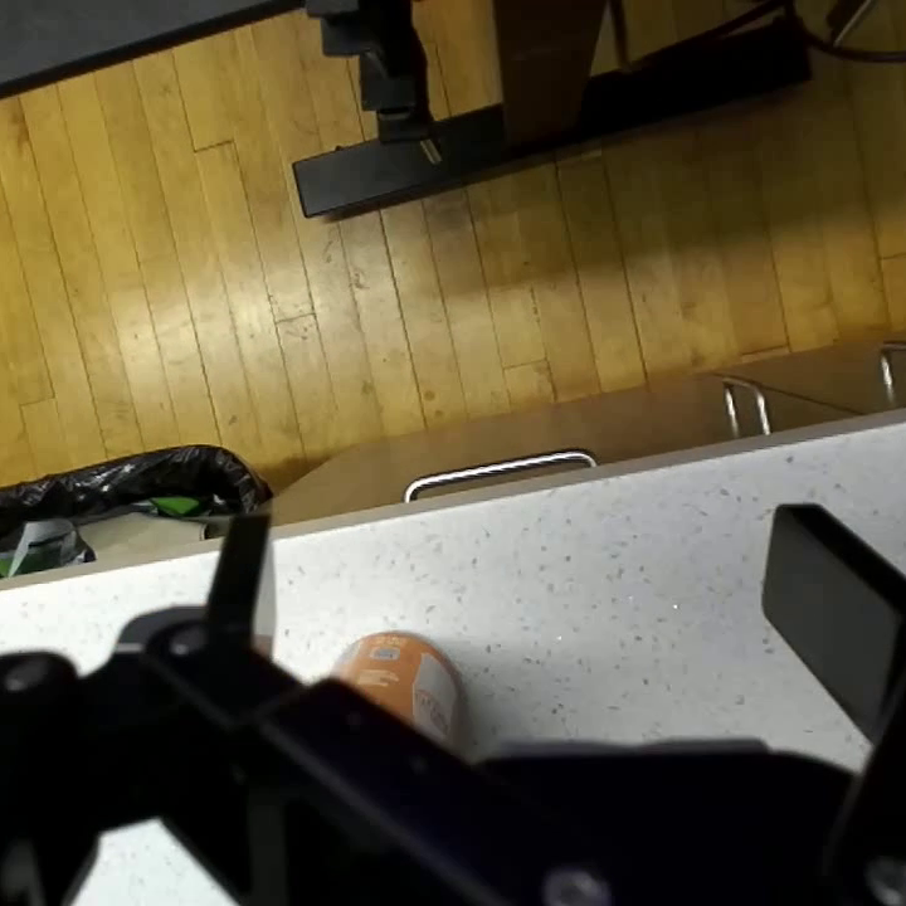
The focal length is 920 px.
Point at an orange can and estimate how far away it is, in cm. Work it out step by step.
Pixel: (393, 665)
Edge pixels: (353, 643), (461, 709)
Apparent span = sqrt((461 - 353)^2 + (709 - 643)^2) = 127 px
Physical span ≈ 4.9 cm
Depth = focal length * physical span / apparent span = 920 * 4.9 / 127 = 35.5 cm
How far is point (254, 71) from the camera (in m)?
1.219
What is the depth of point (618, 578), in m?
0.367
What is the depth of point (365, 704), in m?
0.097
